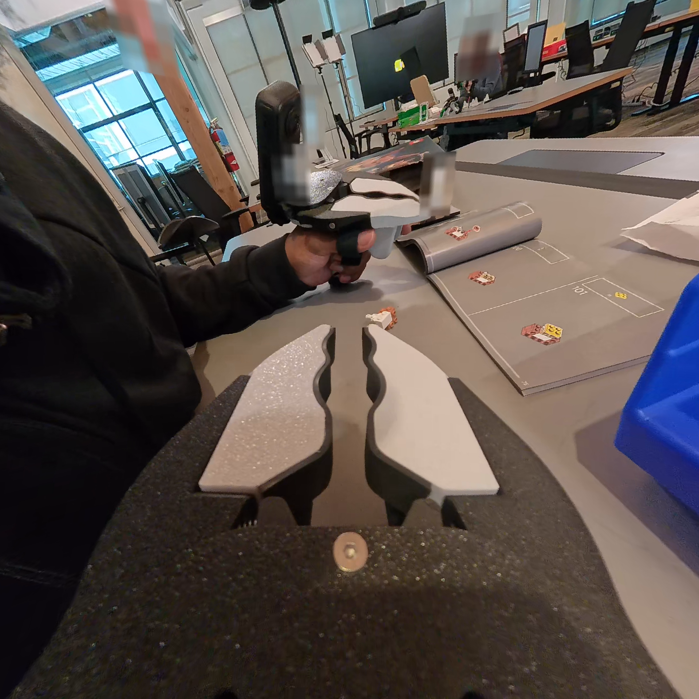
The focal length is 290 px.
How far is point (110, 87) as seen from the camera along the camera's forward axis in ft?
14.728

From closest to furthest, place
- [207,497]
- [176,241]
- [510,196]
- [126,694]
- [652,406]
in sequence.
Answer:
1. [126,694]
2. [207,497]
3. [652,406]
4. [510,196]
5. [176,241]

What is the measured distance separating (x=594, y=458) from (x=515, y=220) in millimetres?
254

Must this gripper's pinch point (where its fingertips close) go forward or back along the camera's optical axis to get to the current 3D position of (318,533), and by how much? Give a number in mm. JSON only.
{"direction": "back", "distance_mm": 92}

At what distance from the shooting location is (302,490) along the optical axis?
7.1 cm

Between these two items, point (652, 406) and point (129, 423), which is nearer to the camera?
point (652, 406)

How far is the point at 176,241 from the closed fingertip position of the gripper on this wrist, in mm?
591

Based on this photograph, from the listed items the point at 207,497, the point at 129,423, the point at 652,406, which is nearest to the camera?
the point at 207,497

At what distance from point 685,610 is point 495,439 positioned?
0.384ft

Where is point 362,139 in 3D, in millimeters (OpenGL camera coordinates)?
(198, 3212, -4495)

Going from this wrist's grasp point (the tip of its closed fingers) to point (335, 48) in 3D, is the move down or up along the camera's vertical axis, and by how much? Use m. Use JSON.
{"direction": "up", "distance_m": 3.966}

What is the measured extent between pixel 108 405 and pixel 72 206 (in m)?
0.146

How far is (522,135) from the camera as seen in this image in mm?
3428

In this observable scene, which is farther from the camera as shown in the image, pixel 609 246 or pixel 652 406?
pixel 609 246

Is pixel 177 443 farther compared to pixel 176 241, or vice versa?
pixel 176 241

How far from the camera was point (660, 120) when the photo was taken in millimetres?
3023

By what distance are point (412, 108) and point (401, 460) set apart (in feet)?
14.343

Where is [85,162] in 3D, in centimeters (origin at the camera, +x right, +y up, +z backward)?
(-285.3, 201.5, -316.8)

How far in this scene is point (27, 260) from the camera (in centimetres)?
16.1

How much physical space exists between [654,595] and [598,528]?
0.081 feet

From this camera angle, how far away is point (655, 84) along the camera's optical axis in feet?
12.273

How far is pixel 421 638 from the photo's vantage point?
4.1cm

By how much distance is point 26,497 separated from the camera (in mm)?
145

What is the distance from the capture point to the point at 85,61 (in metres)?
3.974

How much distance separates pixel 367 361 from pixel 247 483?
0.070 meters

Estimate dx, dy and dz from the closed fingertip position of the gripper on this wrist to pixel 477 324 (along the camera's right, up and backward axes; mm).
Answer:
(111, 12, -109)

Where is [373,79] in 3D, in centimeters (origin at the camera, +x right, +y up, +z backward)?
(38.9, 441.4, -478.9)
